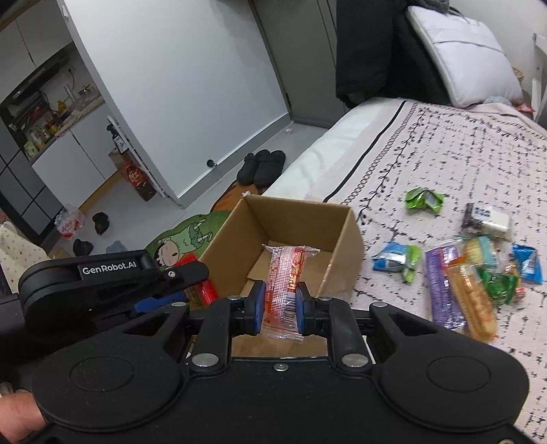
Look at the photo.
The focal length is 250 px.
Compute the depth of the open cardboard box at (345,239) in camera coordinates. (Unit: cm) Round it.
24 cm.
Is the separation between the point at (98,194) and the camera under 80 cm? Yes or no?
No.
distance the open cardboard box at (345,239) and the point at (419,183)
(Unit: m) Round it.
0.20 m.
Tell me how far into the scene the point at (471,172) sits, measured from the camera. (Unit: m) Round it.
0.32 m.
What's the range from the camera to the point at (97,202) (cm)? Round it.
184 cm.
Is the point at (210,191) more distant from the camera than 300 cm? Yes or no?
No.
